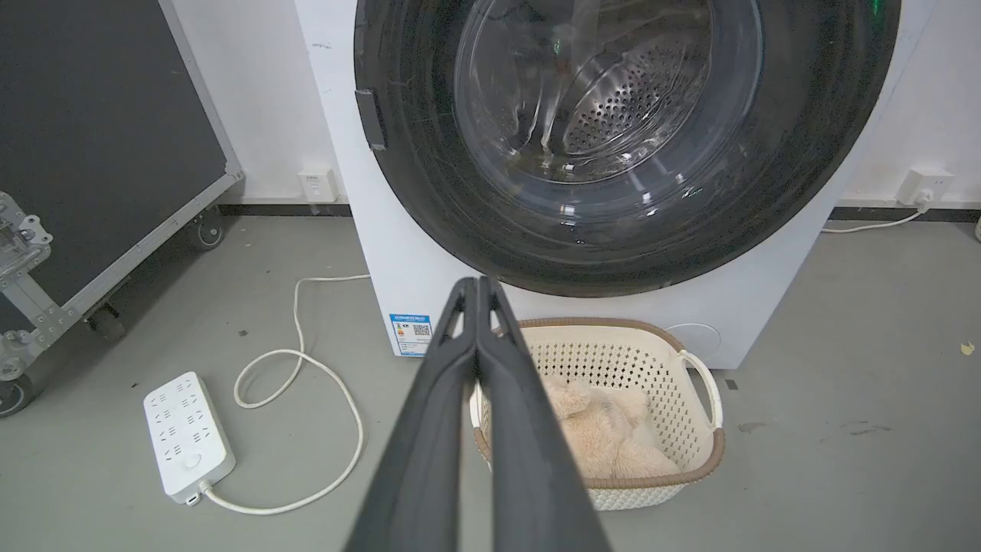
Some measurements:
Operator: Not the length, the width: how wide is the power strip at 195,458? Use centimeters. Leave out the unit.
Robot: 10.5
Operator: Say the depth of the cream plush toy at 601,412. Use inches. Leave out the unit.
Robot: 19.7
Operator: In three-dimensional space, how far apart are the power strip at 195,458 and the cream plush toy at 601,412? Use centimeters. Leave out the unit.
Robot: 61.2
